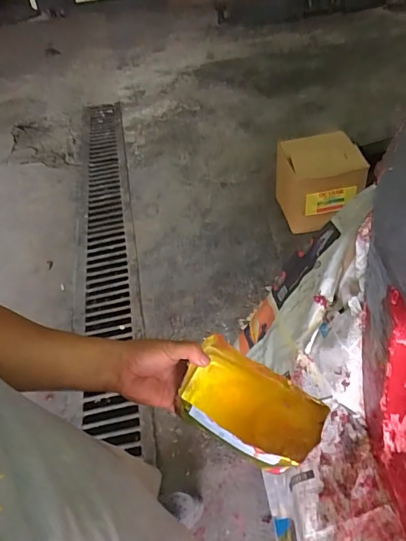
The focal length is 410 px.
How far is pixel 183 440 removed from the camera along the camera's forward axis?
1320 millimetres

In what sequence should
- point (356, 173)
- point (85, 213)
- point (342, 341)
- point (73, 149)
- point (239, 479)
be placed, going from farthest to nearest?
point (73, 149)
point (85, 213)
point (356, 173)
point (239, 479)
point (342, 341)

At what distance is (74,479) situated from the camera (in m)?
0.30

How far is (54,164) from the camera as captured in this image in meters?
2.61

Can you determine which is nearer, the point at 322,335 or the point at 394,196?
the point at 394,196

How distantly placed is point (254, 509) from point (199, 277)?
3.012 feet

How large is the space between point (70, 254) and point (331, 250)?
5.220ft

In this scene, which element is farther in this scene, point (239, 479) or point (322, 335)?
point (239, 479)

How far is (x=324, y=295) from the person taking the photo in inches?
26.99

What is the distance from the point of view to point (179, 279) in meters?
1.84

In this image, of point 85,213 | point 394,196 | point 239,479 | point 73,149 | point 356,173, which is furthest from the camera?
point 73,149

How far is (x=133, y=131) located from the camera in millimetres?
2784

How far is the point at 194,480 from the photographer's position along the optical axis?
1.27 meters

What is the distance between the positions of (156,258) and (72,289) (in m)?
0.40

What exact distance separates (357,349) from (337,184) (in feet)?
4.34

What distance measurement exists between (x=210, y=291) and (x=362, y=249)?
4.092 feet

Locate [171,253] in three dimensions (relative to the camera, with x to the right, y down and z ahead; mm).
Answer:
(-141, -78, 1888)

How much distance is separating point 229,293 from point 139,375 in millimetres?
1256

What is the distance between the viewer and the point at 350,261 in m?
0.64

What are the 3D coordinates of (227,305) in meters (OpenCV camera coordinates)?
(0.103, 0.150, 1.768)

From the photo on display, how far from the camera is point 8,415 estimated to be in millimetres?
283

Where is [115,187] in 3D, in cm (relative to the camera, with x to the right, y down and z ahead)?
(-50.5, -48.0, 238.8)

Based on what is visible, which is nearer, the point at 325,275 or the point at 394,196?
the point at 394,196
